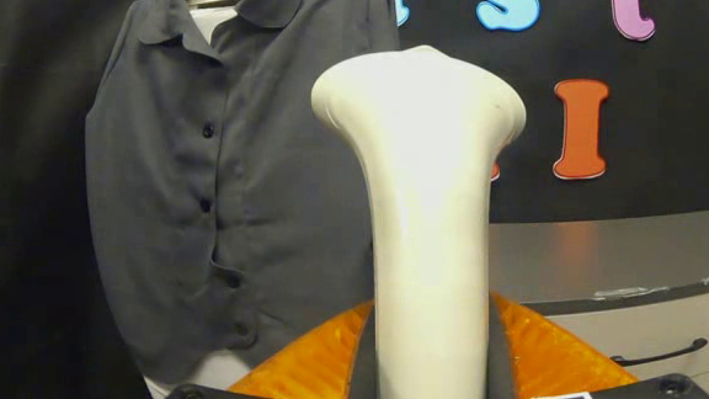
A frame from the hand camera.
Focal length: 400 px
range to the dark grey buttoned shirt near 225,166 - 45 centimetres
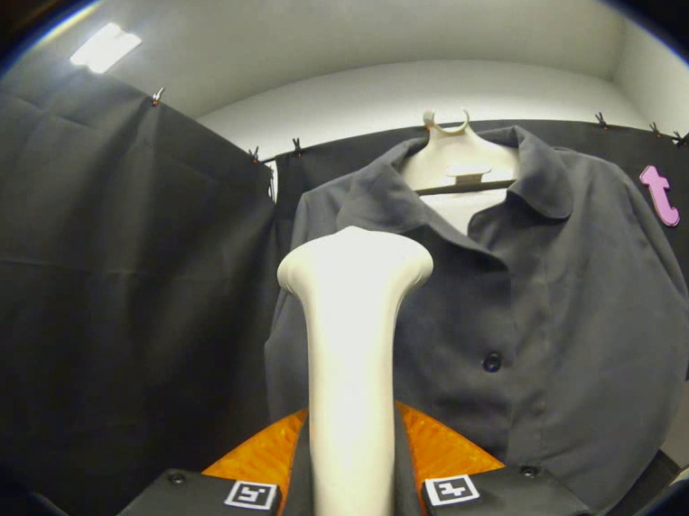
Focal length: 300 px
range to the cream-white garment steamer near 352,354 - 11 centimetres
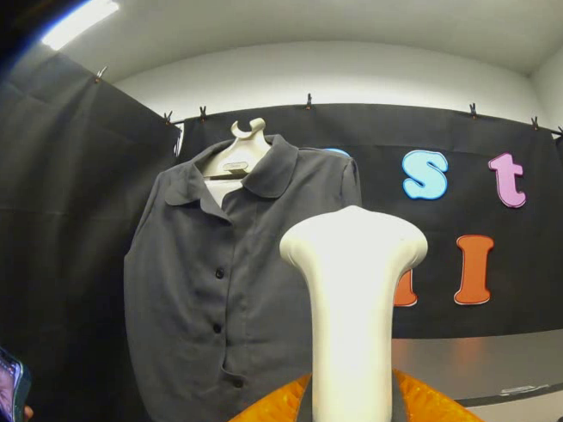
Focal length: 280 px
range to the garment steamer near 351,350 - 10 centimetres
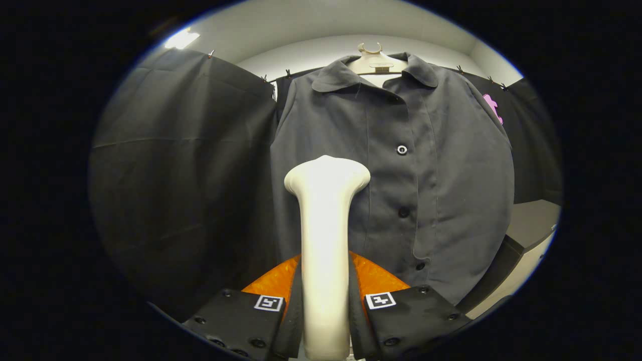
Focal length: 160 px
range to the dark buttoned shirt near 396,180 - 22 centimetres
